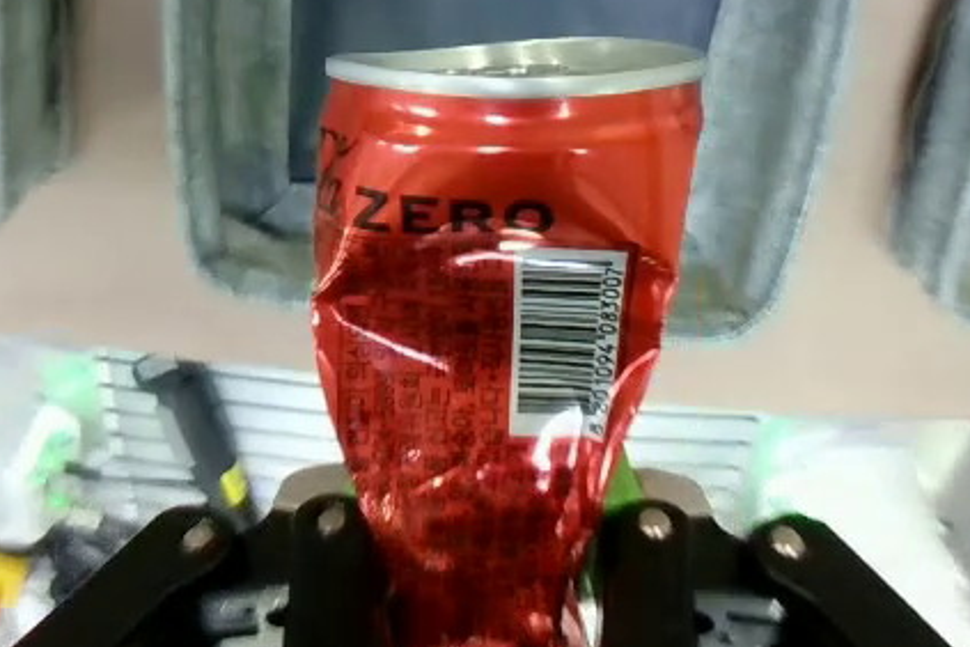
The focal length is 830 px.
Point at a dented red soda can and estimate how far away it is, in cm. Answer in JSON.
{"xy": [503, 182], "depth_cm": 9.1}
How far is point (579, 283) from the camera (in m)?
0.094
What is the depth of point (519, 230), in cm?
9.2
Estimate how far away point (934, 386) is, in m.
0.496
